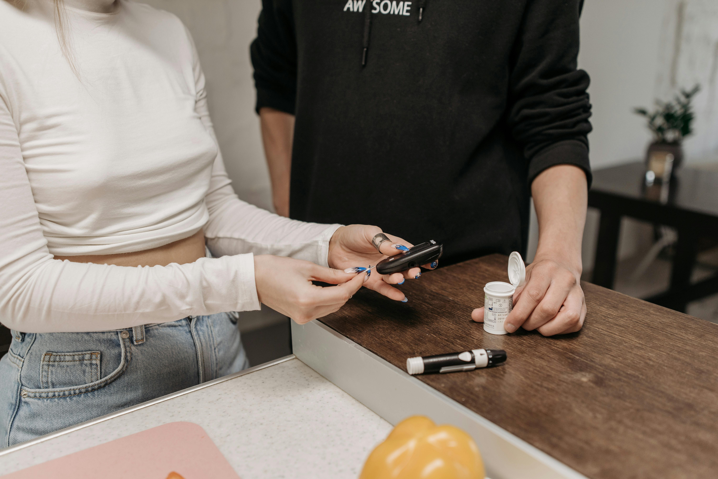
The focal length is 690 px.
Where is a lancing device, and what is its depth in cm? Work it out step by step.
Pixel: (456, 361)
Edge pixels: (406, 367), (505, 355)
Apparent size = sqrt((505 - 406)^2 + (367 - 355)^2) = 100 px
True size ≈ 9.3 cm
Distance = focal length * true size / apparent size = 690 * 9.3 / 100 = 64.2 cm
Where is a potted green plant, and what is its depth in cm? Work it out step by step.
Pixel: (670, 125)
Edge pixels: (647, 163), (682, 89)
Apparent size = sqrt((682 - 647)^2 + (163 - 89)^2) = 82 px
True size ≈ 21.9 cm
Distance = focal length * true size / apparent size = 690 * 21.9 / 82 = 184.3 cm
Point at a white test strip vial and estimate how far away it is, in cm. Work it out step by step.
Pixel: (502, 295)
Edge pixels: (487, 332), (520, 254)
Apparent size = sqrt((520 - 487)^2 + (332 - 254)^2) = 85 px
True size ≈ 8.5 cm
Distance = focal length * true size / apparent size = 690 * 8.5 / 85 = 69.0 cm
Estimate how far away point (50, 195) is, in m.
0.688
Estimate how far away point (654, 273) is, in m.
2.559
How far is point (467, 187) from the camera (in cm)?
94.6
